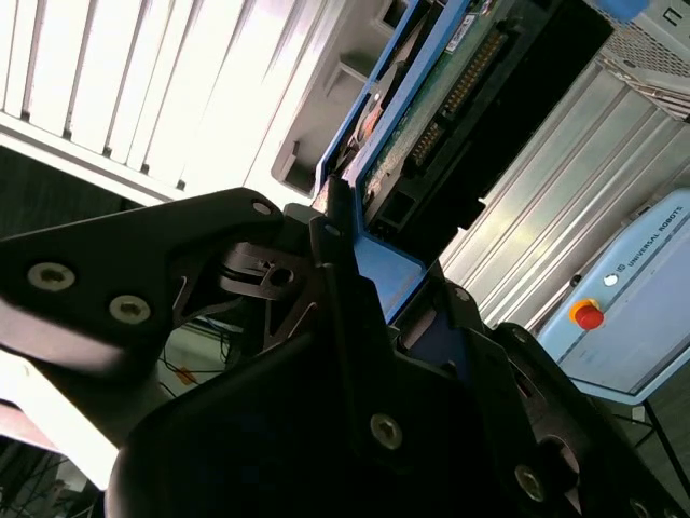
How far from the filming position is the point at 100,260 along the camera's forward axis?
74 mm

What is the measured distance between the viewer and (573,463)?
0.312 feet

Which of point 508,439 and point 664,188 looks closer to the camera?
point 508,439

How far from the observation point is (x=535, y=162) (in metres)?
0.46

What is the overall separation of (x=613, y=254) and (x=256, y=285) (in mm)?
491

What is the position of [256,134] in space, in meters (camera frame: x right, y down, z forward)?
(-0.090, -0.125, 0.435)

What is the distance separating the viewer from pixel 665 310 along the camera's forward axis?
1.743 feet

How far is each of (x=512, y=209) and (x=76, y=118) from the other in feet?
1.55

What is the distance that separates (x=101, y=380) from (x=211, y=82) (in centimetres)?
39.7

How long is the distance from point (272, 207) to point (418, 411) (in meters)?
0.06

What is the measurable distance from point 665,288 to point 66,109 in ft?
2.29

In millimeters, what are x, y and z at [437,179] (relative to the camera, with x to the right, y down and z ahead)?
(27, -22, 124)

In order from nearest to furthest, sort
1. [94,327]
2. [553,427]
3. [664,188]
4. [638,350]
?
1. [94,327]
2. [553,427]
3. [664,188]
4. [638,350]

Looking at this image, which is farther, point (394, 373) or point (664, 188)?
point (664, 188)

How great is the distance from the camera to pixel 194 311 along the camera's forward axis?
3.80 inches

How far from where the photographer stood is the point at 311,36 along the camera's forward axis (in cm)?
38.9

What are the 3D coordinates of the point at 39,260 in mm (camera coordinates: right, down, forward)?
(-50, 1, 69)

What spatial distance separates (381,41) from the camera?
0.39 metres

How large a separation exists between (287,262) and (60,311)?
5.3 cm

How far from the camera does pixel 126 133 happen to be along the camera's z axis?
0.43m

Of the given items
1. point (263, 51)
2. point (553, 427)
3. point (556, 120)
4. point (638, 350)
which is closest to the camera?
point (553, 427)

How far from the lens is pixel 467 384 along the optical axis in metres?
0.09

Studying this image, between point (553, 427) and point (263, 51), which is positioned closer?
point (553, 427)
